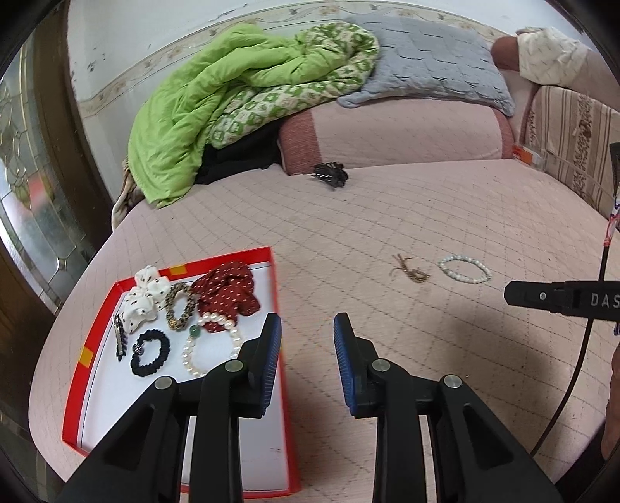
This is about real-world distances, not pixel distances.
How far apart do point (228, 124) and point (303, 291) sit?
534 mm

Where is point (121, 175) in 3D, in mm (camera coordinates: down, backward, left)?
(-407, -837, 900)

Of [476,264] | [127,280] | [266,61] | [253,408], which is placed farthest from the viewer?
[266,61]

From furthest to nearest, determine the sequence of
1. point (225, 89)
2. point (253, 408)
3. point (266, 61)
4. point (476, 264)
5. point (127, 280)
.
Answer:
point (225, 89), point (266, 61), point (127, 280), point (476, 264), point (253, 408)

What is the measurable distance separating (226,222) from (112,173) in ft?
2.98

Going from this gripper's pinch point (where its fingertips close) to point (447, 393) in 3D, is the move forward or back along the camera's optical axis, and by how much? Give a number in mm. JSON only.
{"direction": "back", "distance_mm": 72}

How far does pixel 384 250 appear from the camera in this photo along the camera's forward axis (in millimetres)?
303

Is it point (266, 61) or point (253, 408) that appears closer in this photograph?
point (253, 408)

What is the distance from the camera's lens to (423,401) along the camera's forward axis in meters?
0.06

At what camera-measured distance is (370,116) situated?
0.53 m

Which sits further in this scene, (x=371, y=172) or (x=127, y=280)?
(x=371, y=172)

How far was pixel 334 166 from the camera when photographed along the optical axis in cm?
47.2

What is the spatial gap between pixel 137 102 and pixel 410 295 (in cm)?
115.8

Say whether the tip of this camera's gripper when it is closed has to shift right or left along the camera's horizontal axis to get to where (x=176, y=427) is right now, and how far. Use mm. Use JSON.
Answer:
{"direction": "left", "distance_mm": 41}

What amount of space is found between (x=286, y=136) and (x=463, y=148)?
52.9 cm

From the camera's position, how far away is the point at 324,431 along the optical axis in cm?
14.7

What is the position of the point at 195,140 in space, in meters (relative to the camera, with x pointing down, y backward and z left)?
(-0.344, -0.573, 0.328)

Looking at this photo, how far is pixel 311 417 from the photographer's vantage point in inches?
6.22

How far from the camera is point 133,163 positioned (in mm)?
538

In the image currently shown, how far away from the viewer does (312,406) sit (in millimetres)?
166

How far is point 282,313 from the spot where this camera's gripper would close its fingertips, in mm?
124

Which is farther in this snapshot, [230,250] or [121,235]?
[121,235]

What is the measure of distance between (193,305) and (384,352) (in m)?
0.20

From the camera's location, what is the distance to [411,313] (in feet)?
0.73

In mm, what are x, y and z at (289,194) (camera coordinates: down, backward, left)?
(-137, -489, 40)

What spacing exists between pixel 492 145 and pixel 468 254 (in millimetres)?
587

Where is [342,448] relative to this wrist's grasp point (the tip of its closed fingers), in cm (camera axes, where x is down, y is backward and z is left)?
(10.5, -0.3, -2.6)
